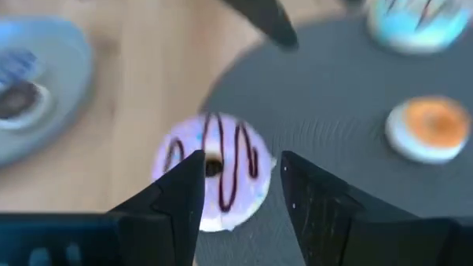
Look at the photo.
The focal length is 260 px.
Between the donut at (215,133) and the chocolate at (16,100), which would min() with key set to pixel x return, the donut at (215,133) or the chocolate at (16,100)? The chocolate
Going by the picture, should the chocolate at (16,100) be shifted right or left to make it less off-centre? Right
